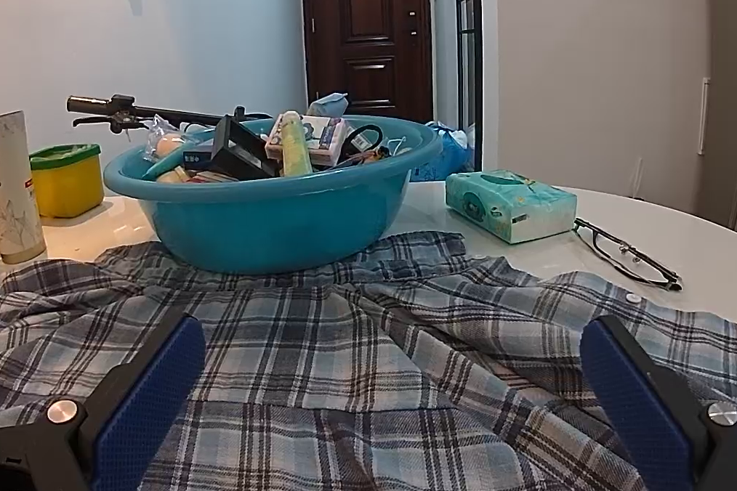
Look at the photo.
Query: Suppose the patterned cup leans over sideways onto the tissue pack. Which side of the patterned cup should be propped, left or right, camera's view?
Result: right
Query: Laying a cloth over one half of the frame, right or left, which half leaves the tissue pack covered?
Result: right
Query: If this image were split down the middle into two tiles, which tile would hold the patterned cup, right or left?
Result: left
